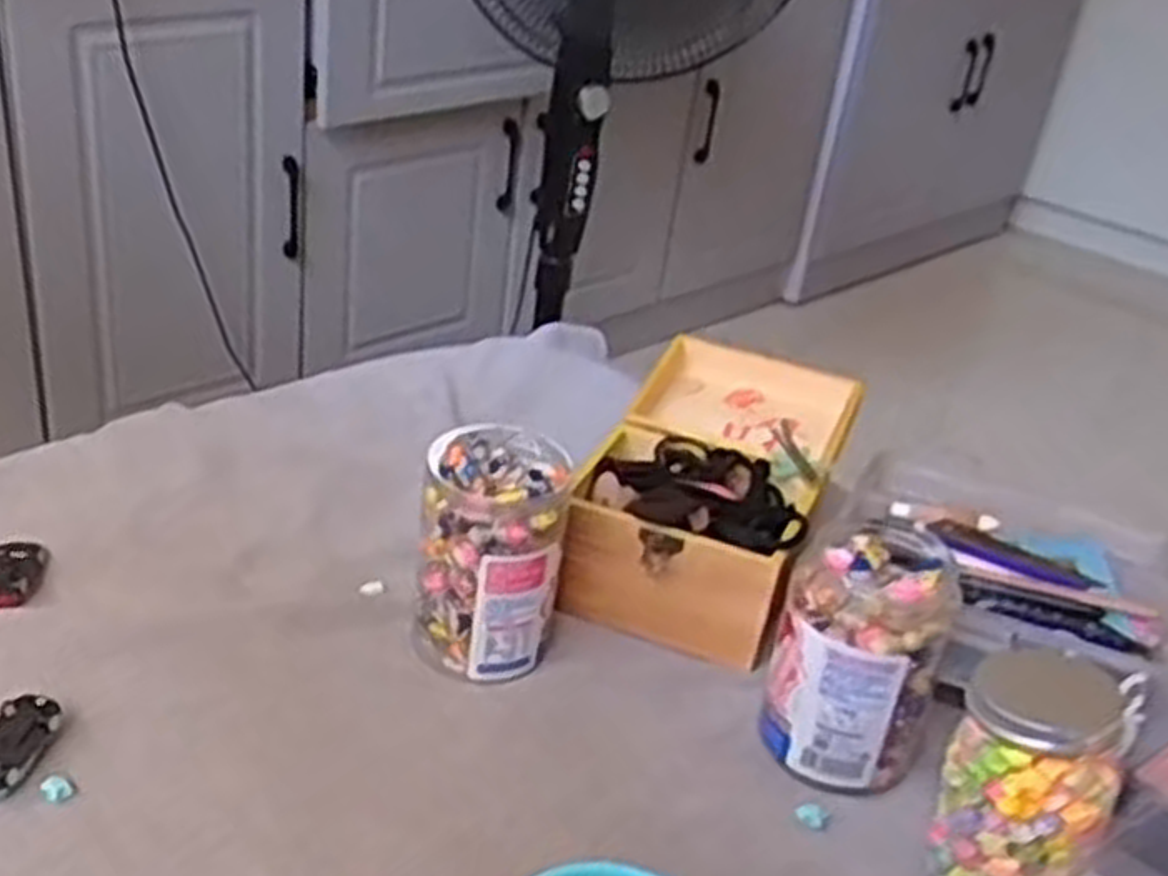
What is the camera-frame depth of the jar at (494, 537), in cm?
74.4
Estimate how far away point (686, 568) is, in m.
0.818
